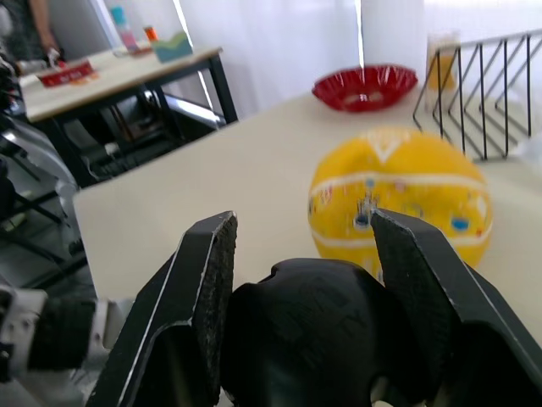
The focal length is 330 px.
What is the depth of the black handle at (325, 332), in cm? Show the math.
Actual size ≈ 4.0 cm
Edge pixels: (225, 332), (409, 332)
Size in pixels = 409 - 225 = 184 px
Distance from the camera = focal length · actual size / size in pixels = 330 · 4.0 / 184 = 7.2 cm
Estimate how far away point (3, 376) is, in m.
0.258
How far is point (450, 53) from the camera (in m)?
0.567
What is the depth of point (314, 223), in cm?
31.9
